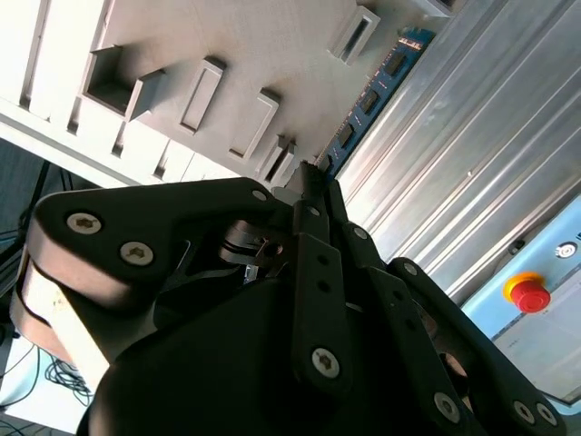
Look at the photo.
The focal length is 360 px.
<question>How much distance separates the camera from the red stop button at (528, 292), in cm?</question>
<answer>31.1 cm.</answer>
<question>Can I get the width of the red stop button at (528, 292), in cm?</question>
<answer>3.4 cm.</answer>
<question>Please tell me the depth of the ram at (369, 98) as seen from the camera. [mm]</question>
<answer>153 mm.</answer>
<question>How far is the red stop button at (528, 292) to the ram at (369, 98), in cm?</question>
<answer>26.4 cm.</answer>
